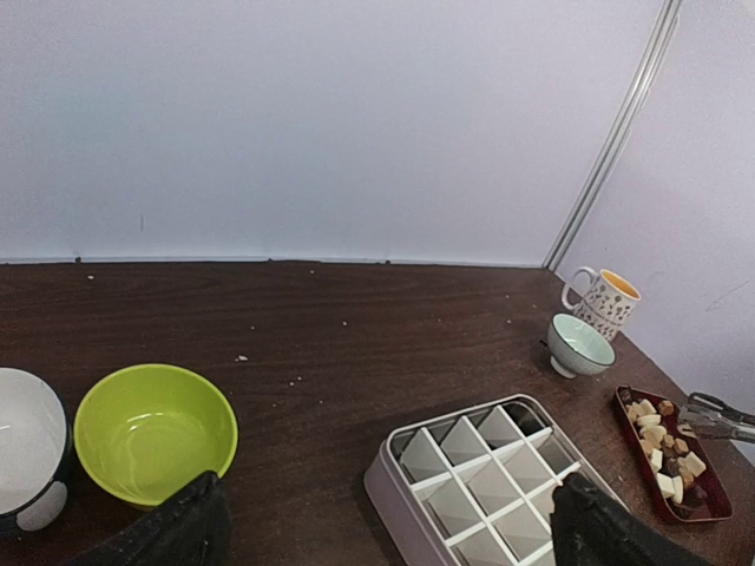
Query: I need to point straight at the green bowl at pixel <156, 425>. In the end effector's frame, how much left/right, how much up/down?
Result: left: 180 mm, down: 111 mm
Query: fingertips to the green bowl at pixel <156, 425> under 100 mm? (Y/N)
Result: N
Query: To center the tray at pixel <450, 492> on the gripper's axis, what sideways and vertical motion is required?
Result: right: 44 mm, down: 157 mm
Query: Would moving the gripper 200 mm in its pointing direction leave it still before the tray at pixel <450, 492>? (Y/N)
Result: N
